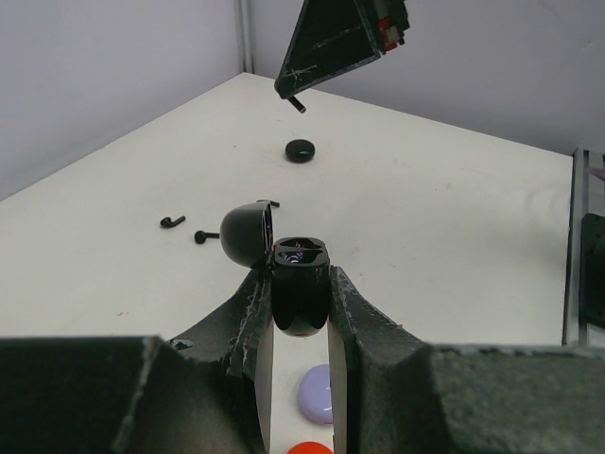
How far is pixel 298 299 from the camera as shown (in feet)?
0.40

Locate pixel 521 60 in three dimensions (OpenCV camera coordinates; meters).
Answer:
(0.373, -0.291, 0.626)

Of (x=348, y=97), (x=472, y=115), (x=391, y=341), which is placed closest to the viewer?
(x=391, y=341)

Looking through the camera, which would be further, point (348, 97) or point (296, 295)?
point (348, 97)

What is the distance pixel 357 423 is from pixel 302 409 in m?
0.28

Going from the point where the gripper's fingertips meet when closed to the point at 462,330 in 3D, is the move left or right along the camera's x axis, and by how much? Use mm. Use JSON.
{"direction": "right", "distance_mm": 165}

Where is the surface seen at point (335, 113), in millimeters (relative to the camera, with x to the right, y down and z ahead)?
(64, -232, 730)

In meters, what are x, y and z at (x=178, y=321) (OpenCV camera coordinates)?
(-0.129, 0.093, 0.382)

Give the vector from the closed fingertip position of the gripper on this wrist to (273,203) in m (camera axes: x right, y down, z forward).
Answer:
(-0.041, -0.055, 0.369)

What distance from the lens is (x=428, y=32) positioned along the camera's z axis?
2.192 feet

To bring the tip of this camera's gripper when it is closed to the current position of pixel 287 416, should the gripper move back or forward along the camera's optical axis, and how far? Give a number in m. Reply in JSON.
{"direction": "forward", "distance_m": 0.166}

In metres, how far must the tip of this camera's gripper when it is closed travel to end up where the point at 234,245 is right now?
0.04

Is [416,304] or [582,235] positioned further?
[582,235]

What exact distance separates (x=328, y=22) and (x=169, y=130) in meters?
0.50

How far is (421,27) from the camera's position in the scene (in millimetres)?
668

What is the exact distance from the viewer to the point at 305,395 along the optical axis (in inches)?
12.36

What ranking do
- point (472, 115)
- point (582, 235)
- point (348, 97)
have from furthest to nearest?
point (348, 97), point (472, 115), point (582, 235)

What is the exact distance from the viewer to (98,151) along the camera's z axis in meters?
0.61

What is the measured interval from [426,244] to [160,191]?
0.38 meters

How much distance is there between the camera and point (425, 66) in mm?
703

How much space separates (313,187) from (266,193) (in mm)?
71

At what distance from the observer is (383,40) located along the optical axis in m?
0.24

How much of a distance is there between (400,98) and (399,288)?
490mm

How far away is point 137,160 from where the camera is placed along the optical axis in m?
0.59

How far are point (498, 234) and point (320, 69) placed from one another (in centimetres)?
35.2

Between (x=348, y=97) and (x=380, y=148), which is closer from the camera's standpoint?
(x=380, y=148)

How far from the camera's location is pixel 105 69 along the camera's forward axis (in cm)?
60.3
